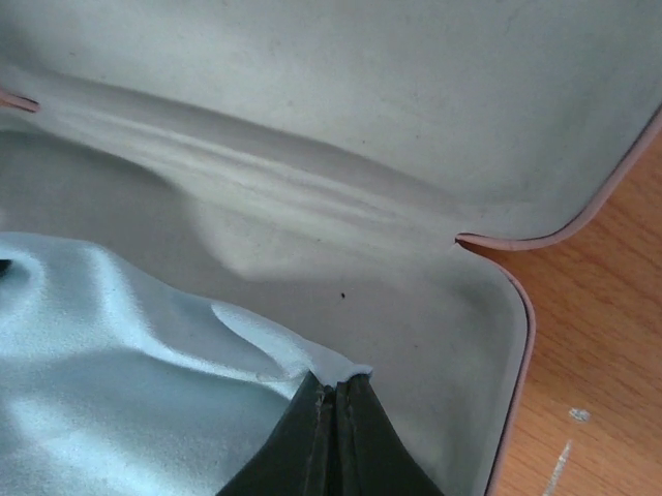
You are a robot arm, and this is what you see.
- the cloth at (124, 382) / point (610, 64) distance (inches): 4.5
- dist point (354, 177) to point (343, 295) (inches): 1.1
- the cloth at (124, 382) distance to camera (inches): 3.5
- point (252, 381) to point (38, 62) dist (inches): 3.5
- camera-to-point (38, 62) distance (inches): 3.7
